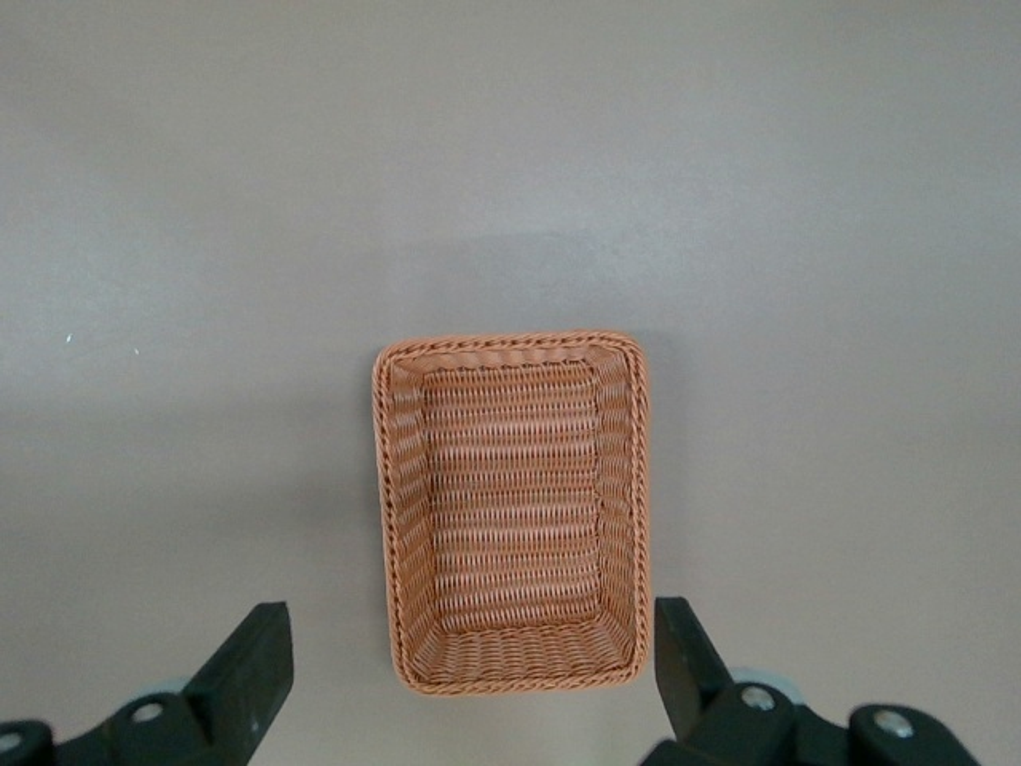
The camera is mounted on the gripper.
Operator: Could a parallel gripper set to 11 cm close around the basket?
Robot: No.
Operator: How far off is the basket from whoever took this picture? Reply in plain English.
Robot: 61.0 cm or so.
